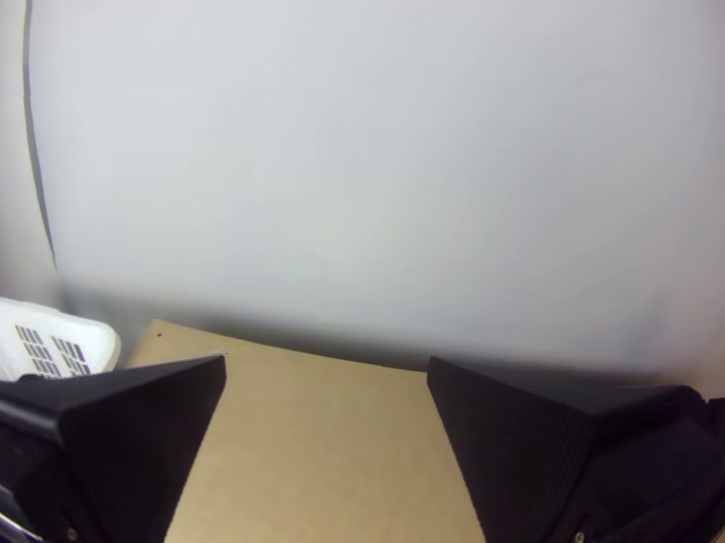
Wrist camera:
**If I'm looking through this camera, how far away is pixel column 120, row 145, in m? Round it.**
Roughly 0.43 m

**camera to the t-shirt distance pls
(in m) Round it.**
Not in the image

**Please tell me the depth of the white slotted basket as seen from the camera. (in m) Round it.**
Roughly 0.38 m

